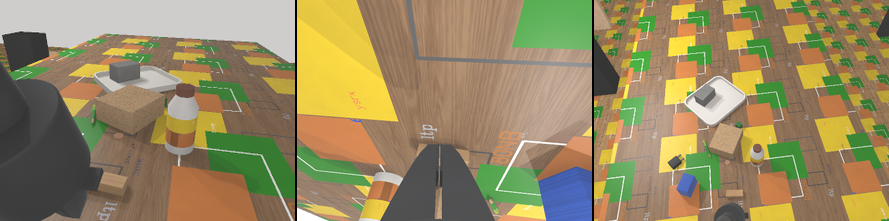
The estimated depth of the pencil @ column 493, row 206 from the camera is 0.360 metres.
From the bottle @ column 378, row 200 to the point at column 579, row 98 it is 0.288 metres.
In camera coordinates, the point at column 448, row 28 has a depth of 0.116 metres.
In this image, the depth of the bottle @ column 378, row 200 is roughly 0.288 metres.
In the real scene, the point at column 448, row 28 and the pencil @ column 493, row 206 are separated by 0.348 metres, point to point.
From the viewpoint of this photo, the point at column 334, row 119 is 0.210 metres away.
